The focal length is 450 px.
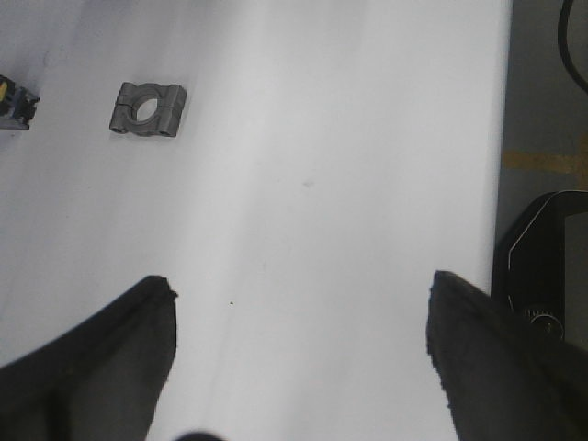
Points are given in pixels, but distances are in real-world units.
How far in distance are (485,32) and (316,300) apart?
20.0cm

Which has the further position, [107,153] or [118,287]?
[107,153]

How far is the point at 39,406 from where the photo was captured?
0.062 m

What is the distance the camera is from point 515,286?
81.3 cm

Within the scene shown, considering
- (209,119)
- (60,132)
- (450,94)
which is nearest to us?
(450,94)

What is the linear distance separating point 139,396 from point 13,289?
11.52 inches

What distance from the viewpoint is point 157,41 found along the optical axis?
363 mm

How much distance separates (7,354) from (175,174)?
0.169m

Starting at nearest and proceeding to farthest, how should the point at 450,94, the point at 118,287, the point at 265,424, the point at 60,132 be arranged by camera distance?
the point at 265,424 → the point at 450,94 → the point at 118,287 → the point at 60,132

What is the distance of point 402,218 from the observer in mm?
267

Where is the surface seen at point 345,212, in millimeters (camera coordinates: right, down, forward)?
(32, 8, 277)

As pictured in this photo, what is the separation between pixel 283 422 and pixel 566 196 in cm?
79.5

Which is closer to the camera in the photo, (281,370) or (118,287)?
(281,370)

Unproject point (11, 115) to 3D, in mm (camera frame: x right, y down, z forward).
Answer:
(-221, -66, 355)

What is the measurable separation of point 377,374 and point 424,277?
2.31 inches

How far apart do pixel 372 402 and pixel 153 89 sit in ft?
0.845

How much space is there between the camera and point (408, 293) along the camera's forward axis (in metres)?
0.253

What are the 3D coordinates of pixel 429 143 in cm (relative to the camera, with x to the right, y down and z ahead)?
(8.2, -3.4, 27.6)

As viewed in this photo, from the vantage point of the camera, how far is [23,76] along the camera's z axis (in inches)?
15.47

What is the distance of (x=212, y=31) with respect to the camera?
1.152 feet

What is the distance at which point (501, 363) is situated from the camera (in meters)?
0.081

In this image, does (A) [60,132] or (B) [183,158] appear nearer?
(B) [183,158]

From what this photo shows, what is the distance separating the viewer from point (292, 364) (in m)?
0.260
